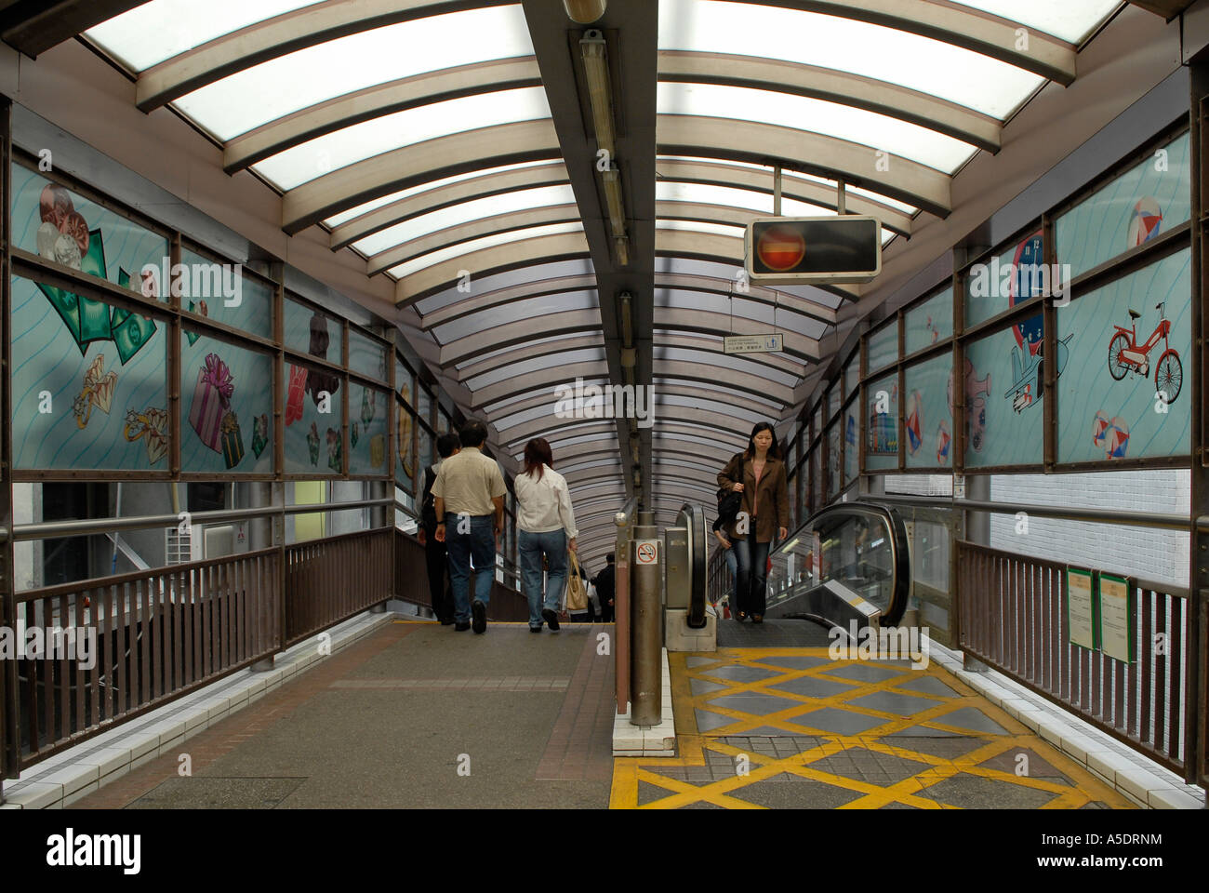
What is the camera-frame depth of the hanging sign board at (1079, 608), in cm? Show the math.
Edges: (1079, 569), (1082, 647)
Actual size across the view ≈ 32.9 cm
Apparent size = √((1082 - 1079)² + (647 - 569)²) = 78 px
Focal length ≈ 870 px
Depth = focal length × actual size / apparent size = 870 × 32.9 / 78 = 367.0 cm
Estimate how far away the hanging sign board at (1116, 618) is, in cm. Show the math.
Edges: (1114, 575), (1117, 660)
Actual size across the view ≈ 33.3 cm
Apparent size = √((1117 - 1114)² + (660 - 575)²) = 85 px
Depth = focal length × actual size / apparent size = 870 × 33.3 / 85 = 340.8 cm
